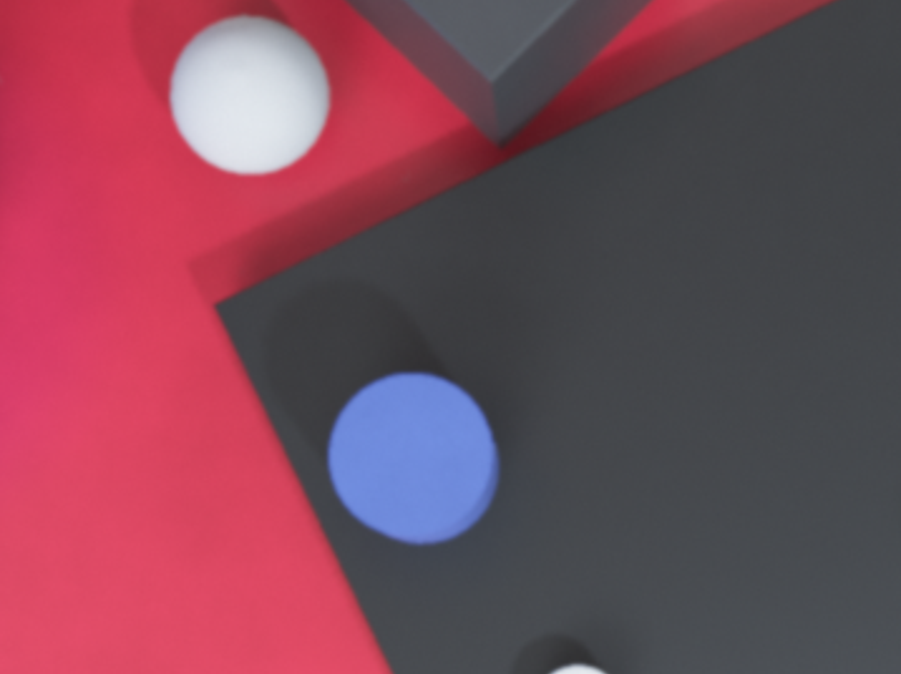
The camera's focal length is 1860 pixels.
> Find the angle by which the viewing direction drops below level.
81 degrees
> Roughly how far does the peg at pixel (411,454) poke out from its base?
3.1 centimetres
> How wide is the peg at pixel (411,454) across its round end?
3.2 centimetres
